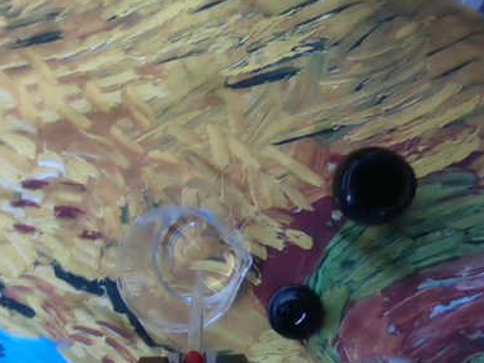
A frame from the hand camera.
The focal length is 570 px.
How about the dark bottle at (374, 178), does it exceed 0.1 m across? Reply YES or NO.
NO
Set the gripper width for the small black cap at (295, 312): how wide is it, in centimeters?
about 4.2 cm
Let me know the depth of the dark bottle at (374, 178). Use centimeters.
about 37.0 cm
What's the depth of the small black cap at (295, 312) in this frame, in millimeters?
about 455 mm
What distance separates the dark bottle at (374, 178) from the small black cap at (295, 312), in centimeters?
about 13.8 cm
